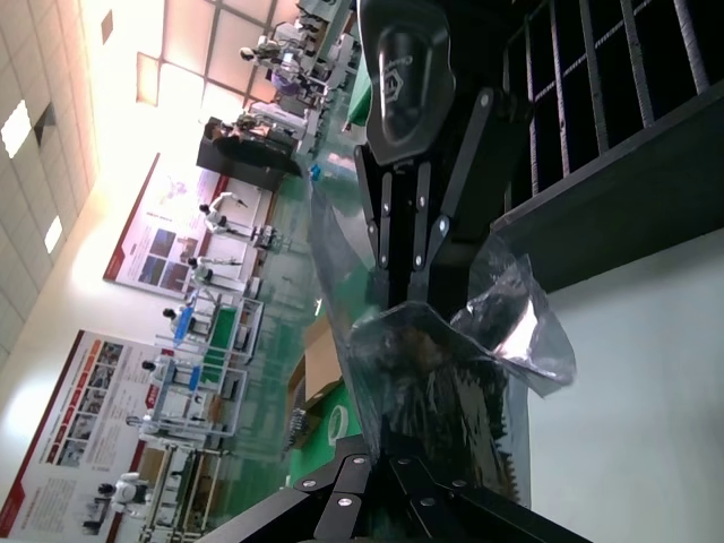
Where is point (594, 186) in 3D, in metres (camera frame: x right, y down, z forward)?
(0.191, -0.068, 0.358)

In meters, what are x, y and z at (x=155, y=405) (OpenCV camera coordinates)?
(-2.872, 1.923, 6.227)

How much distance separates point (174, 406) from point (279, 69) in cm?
511.3

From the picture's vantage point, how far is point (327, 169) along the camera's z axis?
5.53 meters

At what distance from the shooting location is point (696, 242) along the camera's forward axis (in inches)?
15.96

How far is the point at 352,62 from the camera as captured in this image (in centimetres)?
599.1

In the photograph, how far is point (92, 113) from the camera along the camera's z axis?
7.09 m

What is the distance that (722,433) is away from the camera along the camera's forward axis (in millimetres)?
344

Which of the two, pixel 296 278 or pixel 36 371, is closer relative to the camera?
pixel 296 278

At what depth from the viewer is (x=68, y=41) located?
5840mm

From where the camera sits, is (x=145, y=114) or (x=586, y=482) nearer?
(x=586, y=482)

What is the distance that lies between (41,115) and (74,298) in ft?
9.55

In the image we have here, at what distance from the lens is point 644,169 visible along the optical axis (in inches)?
13.18

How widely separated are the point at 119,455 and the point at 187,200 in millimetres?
4507

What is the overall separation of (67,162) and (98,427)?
406.4 cm

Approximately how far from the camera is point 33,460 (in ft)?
20.56

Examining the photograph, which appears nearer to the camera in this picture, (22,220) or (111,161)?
(22,220)

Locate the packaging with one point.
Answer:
(510, 329)
